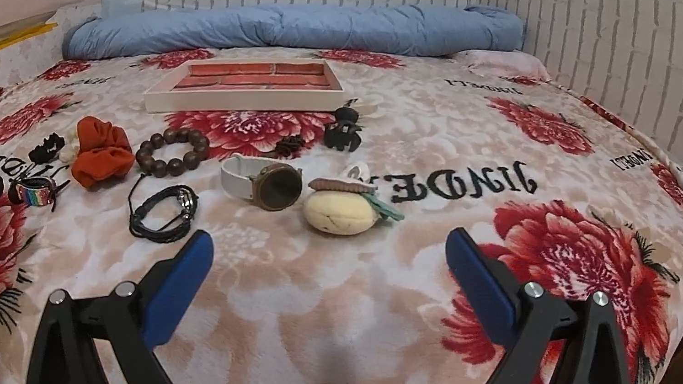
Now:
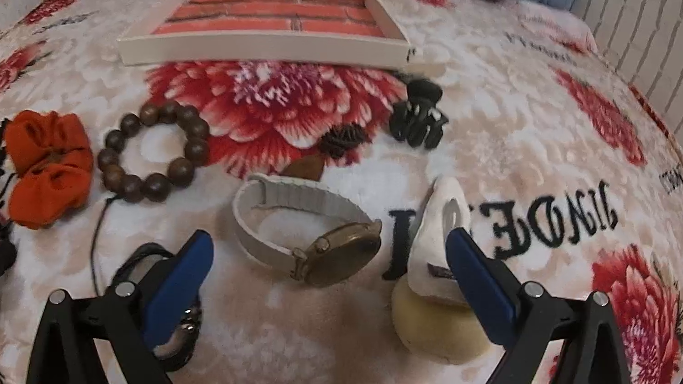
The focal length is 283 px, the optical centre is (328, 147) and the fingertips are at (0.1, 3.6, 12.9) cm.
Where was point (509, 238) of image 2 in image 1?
[406, 192]
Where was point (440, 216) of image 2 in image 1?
[346, 175]
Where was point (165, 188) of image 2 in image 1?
[181, 167]
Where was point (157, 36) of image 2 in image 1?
[173, 92]
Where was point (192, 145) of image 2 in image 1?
[198, 147]
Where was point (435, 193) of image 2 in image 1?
[347, 168]
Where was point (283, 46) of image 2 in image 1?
[257, 98]
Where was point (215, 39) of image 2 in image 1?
[212, 94]
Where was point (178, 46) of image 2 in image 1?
[187, 100]
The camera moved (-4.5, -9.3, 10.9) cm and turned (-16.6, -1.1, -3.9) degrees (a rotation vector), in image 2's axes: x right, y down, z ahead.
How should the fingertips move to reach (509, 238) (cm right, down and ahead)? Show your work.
Match in image 1: (406, 192)
Lens distortion: too large to triangulate
Estimated depth ~ 16.0 cm
Right of the camera ~ 12.6 cm
Down from the camera ~ 6.4 cm
Offset = (right, down, depth) - fingertips = (12.6, 6.4, 16.0) - (0.1, 3.6, 12.9) = (12.5, 2.8, 3.1) cm
If I closed now, would that point be between the fingertips? no
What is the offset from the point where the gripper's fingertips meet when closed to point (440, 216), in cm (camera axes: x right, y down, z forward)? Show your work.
Match in image 1: (346, 175)
Lens distortion: small
Without the rotation = (346, 175) rotated by (16.6, 1.1, 3.9) degrees = (353, 94)
Parallax in y = 94 - 216 = -122 px
Pixels from centre = 94 - 147 = -53 px
Depth = (focal length * move down - pixels from centre * move ahead) / parallax = (283 * (-9.3) - (-53) * 10.9) / (-122) = (-2631.9 - (-577.7)) / (-122) = -2054.2 / (-122) = 16.8 cm
Right of the camera ~ 7.2 cm
Down from the camera ~ 4.5 cm
Offset = (right, down, depth) - fingertips = (7.2, 4.5, 16.8) - (0.1, 3.6, 12.9) = (7.1, 0.9, 3.9) cm
If I closed now, would that point be between the fingertips? no
